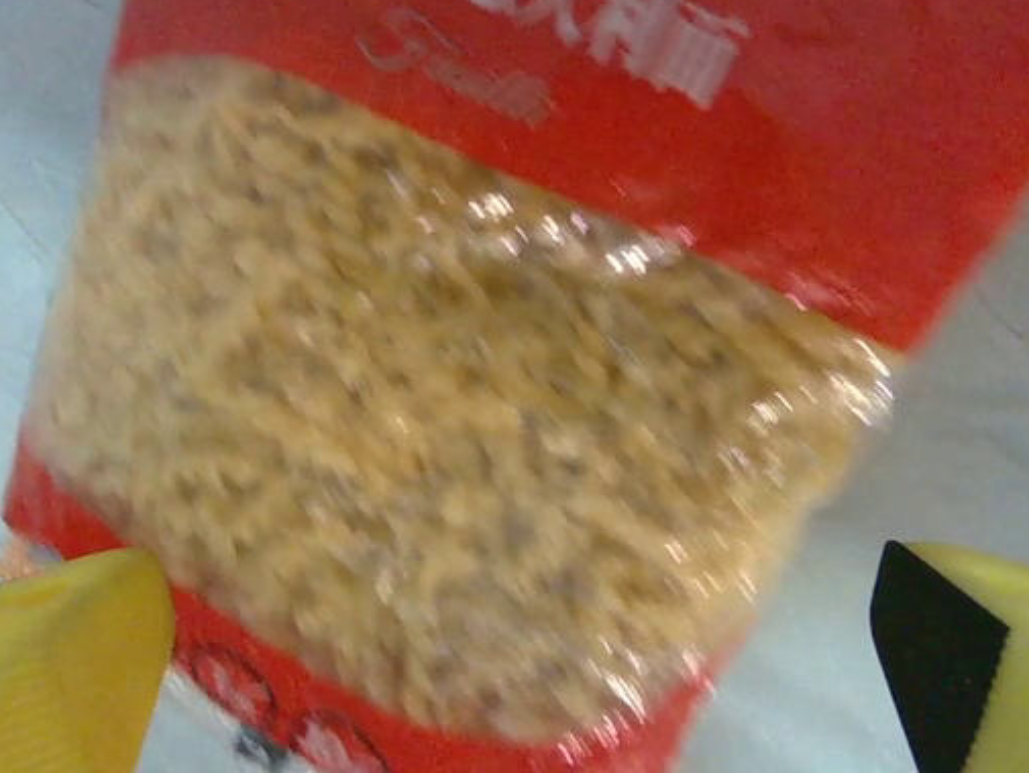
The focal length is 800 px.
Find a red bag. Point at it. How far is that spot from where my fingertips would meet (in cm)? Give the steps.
Where the fingertips would meet: pixel (520, 588), depth ≈ 9.3 cm
Red bag: pixel (765, 47), depth ≈ 11.5 cm
Ahead = object depth - fingertip depth = 11.5 - 9.3 = 2.2 cm
Right of the fingertips ≈ 3.5 cm
Down from the fingertips ≈ -6.9 cm
Total distance = sqrt(ahead^2 + right^2 + down^2) = sqrt(2.2^2 + 3.5^2 + (-6.9)^2) = 8.0 cm
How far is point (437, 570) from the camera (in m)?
0.140
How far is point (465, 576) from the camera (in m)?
0.138
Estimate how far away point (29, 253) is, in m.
0.255
